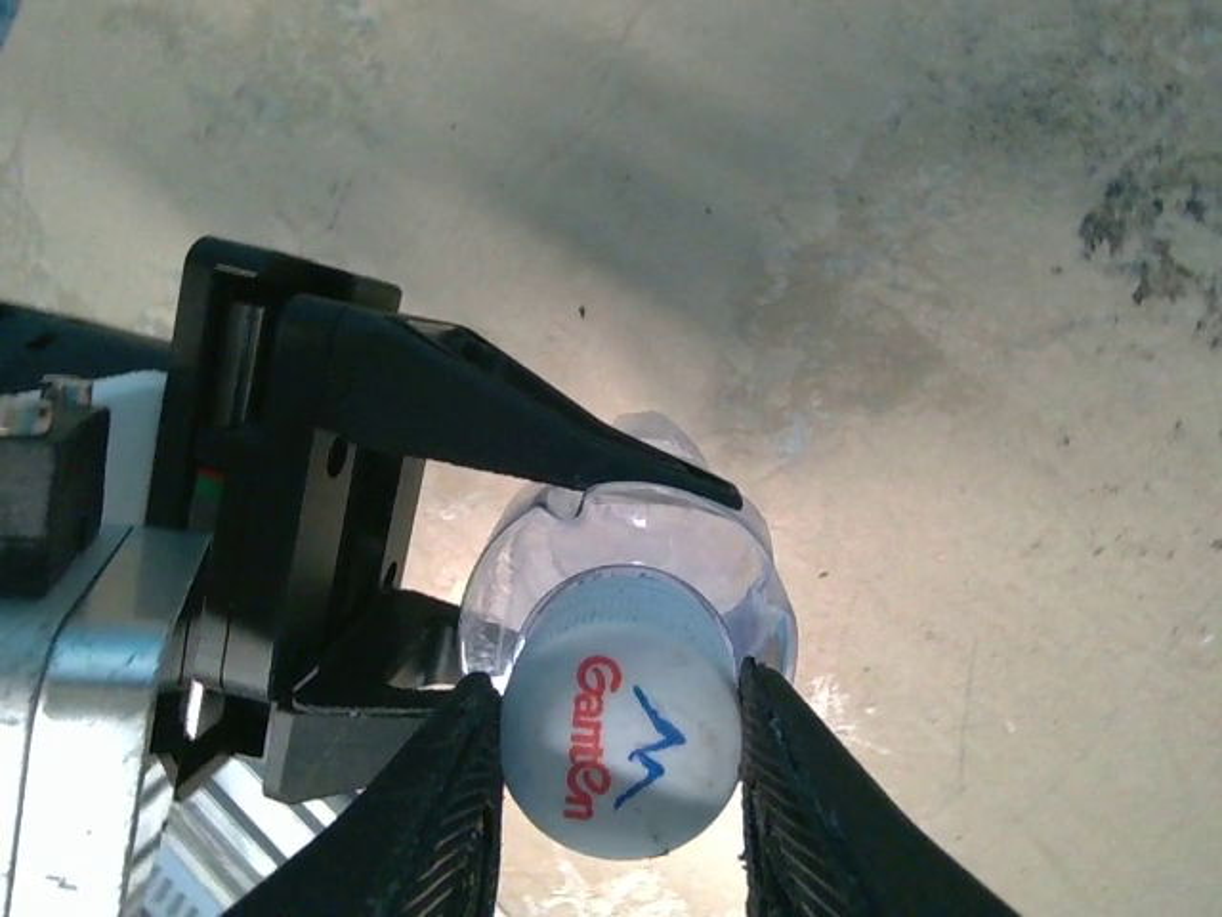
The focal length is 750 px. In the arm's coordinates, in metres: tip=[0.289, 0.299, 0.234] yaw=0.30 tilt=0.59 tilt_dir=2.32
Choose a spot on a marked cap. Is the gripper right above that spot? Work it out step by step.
Marked cap: pixel (623, 736)
Going straight down, the gripper lands at: (779, 551)
Offset right in the picture ~ 0.001 m
Offset up in the picture ~ -0.001 m
Picture right, in the arm's axes = (cos(yaw), sin(yaw)) = (cos(0.30), sin(0.30)) = (0.955, 0.296)
Picture up, in the arm's axes = (-sin(yaw), cos(yaw)) = (-0.296, 0.955)
Move = offset right * picture right + offset up * picture up = 0.001 * (0.955, 0.296) + (-0.001) * (-0.296, 0.955) = (0.001, -0.001) m
New position = tip + move = (0.289, 0.299) + (0.001, -0.001) = (0.290, 0.298) m
Distance to move = sqrt(0.001**2 + (-0.001)**2) = 0.001 m
Lined up (within 0.02 m)? 0.001 < 0.02, so yes
